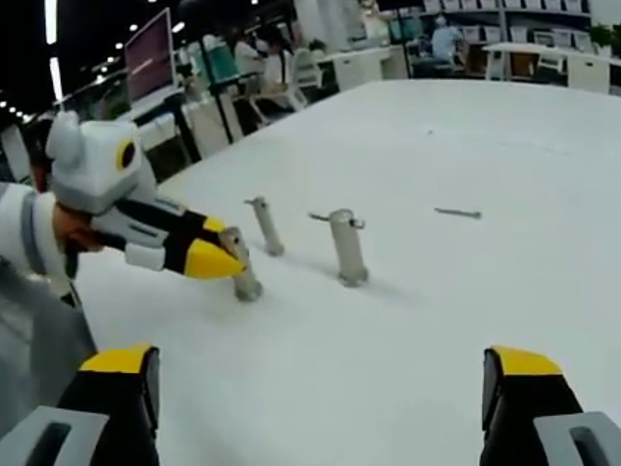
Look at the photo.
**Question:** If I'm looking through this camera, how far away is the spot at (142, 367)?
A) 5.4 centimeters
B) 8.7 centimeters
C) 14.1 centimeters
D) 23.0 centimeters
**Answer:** B)

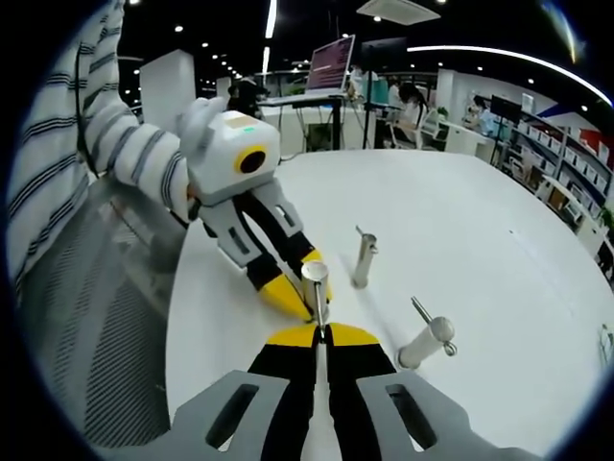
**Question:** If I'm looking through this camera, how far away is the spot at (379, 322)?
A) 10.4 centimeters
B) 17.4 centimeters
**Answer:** B)

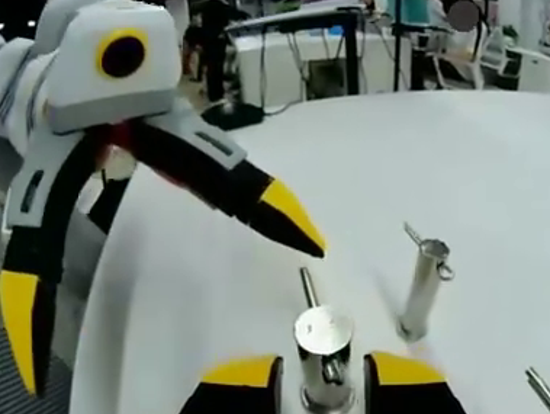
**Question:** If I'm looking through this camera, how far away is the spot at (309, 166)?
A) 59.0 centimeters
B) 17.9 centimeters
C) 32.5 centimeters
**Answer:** C)

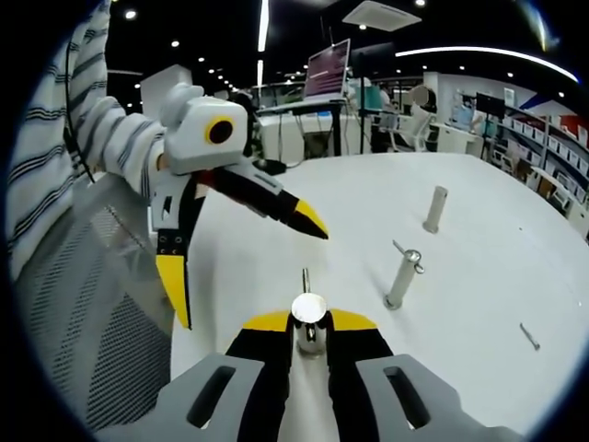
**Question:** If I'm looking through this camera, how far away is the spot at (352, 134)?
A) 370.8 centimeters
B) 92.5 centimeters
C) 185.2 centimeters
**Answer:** C)

